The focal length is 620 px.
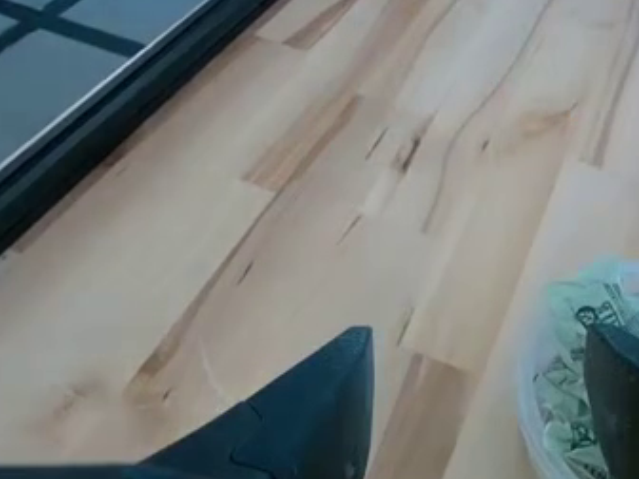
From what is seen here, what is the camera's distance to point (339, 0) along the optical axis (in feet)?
1.455

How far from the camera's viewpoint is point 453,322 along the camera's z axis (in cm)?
26.9

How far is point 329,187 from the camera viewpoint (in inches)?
12.85

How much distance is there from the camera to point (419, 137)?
1.137 ft

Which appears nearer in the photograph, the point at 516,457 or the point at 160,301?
the point at 516,457

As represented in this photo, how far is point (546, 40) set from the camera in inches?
15.85

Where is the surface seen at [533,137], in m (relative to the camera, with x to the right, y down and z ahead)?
(0.123, -0.059, 0.341)

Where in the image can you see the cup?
(552, 464)

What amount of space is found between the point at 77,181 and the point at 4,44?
182.3 centimetres

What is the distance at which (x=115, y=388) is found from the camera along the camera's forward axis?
10.37 inches

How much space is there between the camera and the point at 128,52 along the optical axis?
186.5cm

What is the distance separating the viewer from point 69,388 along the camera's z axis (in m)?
0.265

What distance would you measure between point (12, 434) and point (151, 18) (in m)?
1.919

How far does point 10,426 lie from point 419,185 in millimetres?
207

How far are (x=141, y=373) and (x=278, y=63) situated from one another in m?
0.216

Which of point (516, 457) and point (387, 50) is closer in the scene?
point (516, 457)

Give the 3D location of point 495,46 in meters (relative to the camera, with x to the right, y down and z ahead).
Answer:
(0.118, -0.130, 0.400)

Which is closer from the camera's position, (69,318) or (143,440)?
(143,440)
